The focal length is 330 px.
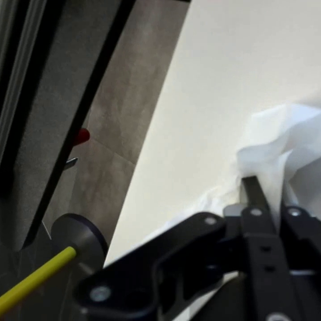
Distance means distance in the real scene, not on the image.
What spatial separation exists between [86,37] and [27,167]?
14.7 cm

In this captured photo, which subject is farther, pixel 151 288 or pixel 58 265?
pixel 58 265

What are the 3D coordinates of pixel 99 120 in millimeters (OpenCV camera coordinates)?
(-261, -171, 1451)

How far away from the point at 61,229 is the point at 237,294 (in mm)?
1910

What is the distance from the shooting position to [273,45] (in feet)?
0.463

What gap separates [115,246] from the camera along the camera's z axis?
0.792 feet

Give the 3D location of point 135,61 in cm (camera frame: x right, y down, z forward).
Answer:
(-9.5, -37.8, 125.9)

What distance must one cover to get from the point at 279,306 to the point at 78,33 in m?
0.230

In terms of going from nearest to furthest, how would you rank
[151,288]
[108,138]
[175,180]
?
1. [151,288]
2. [175,180]
3. [108,138]

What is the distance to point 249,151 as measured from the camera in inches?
6.18

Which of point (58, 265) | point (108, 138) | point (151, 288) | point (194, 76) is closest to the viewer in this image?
point (151, 288)

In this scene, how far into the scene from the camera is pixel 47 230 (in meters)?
1.994

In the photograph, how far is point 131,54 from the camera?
1259 millimetres

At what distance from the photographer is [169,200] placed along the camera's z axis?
20.1 cm

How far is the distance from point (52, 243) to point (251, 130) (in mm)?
1993

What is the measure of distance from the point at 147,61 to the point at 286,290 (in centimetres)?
122.6

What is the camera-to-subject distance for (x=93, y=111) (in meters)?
1.452

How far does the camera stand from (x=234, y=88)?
0.157 meters

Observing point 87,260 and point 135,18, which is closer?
point 135,18

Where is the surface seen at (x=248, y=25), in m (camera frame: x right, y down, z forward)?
(0.039, -0.061, 0.144)

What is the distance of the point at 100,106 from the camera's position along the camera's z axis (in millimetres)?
1423

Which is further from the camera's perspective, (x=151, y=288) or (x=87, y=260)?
(x=87, y=260)

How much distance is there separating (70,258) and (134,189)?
1777 millimetres
